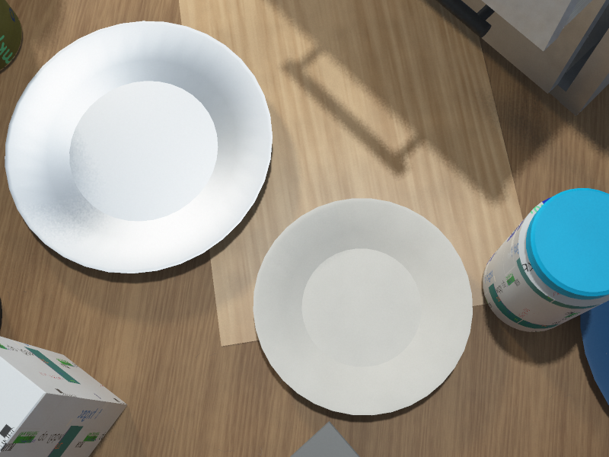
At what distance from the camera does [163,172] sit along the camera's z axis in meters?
0.589

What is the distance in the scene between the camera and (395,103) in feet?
1.972

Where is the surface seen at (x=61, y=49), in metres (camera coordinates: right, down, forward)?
(-0.202, -0.148, 0.627)

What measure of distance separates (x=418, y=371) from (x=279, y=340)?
10.0 cm

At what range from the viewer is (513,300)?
1.612ft

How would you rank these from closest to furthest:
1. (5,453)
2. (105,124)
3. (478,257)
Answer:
(5,453)
(478,257)
(105,124)

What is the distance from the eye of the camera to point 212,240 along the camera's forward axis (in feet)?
1.825

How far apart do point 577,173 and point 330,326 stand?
8.81 inches

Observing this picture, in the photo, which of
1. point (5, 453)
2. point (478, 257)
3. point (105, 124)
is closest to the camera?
point (5, 453)

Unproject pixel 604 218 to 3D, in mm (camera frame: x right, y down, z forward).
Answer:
(170, -5, 428)

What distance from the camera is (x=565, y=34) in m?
0.508

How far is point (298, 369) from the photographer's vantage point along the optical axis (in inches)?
21.03

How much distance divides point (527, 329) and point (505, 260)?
0.082m

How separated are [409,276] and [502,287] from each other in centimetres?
8.2

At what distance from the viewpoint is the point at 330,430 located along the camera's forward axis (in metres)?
0.483

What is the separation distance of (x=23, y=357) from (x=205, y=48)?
0.284m

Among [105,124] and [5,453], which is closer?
[5,453]

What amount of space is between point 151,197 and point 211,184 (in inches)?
1.86

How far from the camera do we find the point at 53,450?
461 mm

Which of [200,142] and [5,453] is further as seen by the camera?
[200,142]

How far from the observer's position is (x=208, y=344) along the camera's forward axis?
1.828 feet

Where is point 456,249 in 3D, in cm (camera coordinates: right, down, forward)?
(11.4, 1.6, 56.8)
